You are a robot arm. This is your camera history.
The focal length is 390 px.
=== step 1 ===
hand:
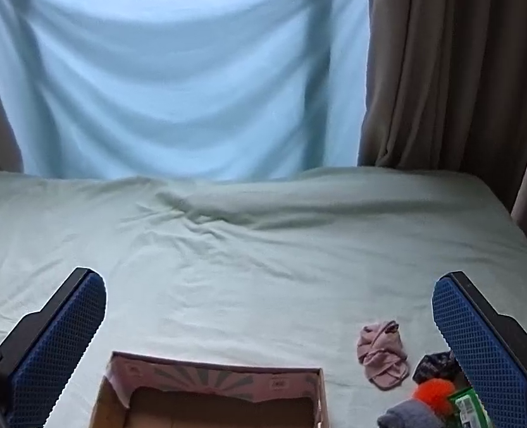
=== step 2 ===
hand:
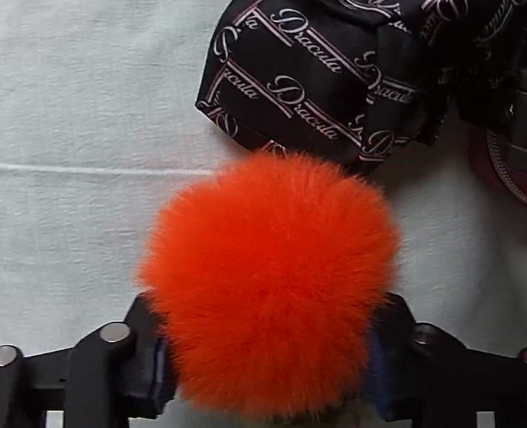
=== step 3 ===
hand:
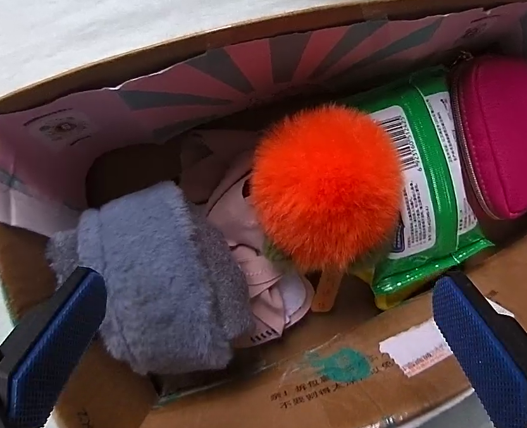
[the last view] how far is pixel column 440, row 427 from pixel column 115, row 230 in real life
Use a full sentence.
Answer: Pixel column 115, row 230 and pixel column 440, row 427 sit about 25.9 cm from each other.
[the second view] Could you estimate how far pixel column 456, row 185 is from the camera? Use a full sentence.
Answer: As far as I can tell, pixel column 456, row 185 is 12.5 cm from the camera.
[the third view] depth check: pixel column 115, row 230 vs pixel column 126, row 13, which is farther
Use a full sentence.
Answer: Between pixel column 115, row 230 and pixel column 126, row 13, the one lying at greater depth is pixel column 126, row 13.
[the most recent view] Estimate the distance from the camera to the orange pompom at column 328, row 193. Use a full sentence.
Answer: In camera coordinates, the orange pompom at column 328, row 193 has a depth of 15.3 cm.
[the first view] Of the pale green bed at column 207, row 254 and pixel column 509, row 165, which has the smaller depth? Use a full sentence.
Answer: Between the pale green bed at column 207, row 254 and pixel column 509, row 165, the one closer to the camera is the pale green bed at column 207, row 254.
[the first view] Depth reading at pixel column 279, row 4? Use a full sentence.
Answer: Looking through the camera, pixel column 279, row 4 is about 95.2 cm away.
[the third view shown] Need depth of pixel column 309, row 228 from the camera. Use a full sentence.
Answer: Pixel column 309, row 228 is at a depth of 15.7 cm.
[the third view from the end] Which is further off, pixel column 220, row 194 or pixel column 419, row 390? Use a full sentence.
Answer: Measured from the camera, the farther of pixel column 220, row 194 and pixel column 419, row 390 is pixel column 220, row 194.
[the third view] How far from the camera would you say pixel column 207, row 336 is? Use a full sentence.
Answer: Pixel column 207, row 336 is at a depth of 15.2 cm.
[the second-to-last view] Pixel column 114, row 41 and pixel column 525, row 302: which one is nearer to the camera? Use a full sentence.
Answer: Weighing pixel column 114, row 41 against pixel column 525, row 302 for camera distance, the nearer is pixel column 114, row 41.
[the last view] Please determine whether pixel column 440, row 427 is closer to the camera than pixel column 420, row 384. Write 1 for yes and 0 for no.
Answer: 0
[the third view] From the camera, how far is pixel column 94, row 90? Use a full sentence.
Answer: Along the camera's viewing axis, pixel column 94, row 90 is 14.0 cm out.
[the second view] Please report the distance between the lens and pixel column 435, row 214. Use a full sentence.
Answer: Pixel column 435, row 214 is at a depth of 12.4 cm.
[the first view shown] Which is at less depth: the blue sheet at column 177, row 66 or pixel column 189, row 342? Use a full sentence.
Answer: Between the blue sheet at column 177, row 66 and pixel column 189, row 342, the lens is nearest to pixel column 189, row 342.
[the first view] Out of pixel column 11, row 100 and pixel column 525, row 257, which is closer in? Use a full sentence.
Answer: The nearer to the camera, of pixel column 11, row 100 and pixel column 525, row 257, is pixel column 525, row 257.
